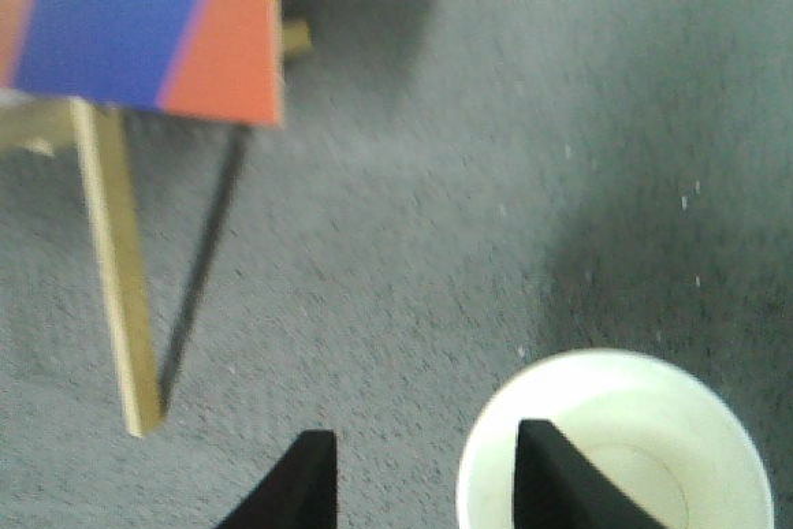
### Gust hitting the wooden stand at (116, 274) on its centre-facing side: would it move right or left in the photo?
left

### Should someone behind the camera, looking the same way, grab the blue-and-orange board at (138, 56) with their left or right hand if they want to reach across their body?
right

